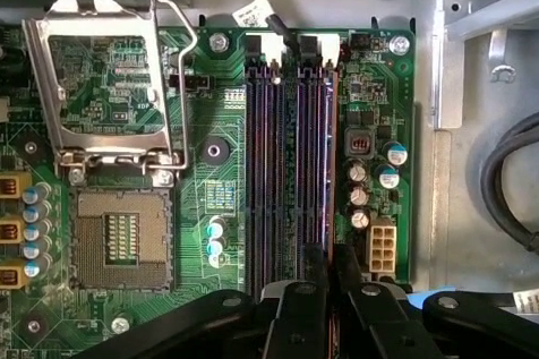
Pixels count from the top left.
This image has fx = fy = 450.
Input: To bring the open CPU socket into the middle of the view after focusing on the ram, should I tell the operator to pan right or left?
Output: Left.
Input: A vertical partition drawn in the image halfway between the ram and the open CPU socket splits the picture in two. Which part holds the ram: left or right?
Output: Right.
